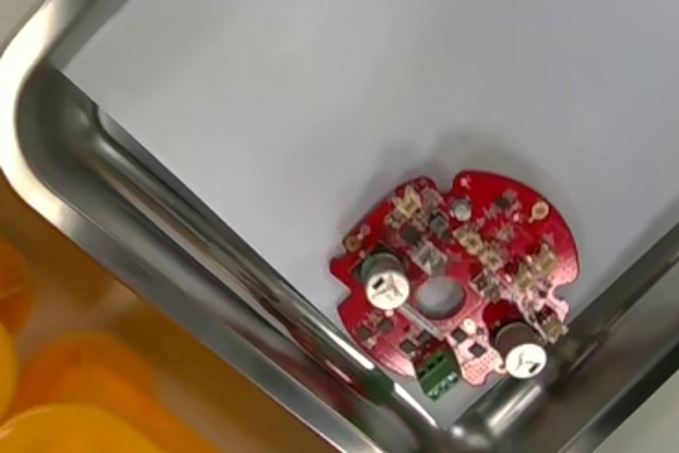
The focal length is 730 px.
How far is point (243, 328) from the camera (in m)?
0.258
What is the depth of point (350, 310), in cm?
28.2
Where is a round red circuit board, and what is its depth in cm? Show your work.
Position in the image: (457, 275)
Endpoints: (338, 308), (577, 253)
Apparent size = sqrt((577 - 338)^2 + (308 - 253)^2) = 245 px
Physical size ≈ 9.2 cm
Distance = focal length * physical size / apparent size = 730 * 9.2 / 245 = 27.4 cm
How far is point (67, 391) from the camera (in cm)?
21.8
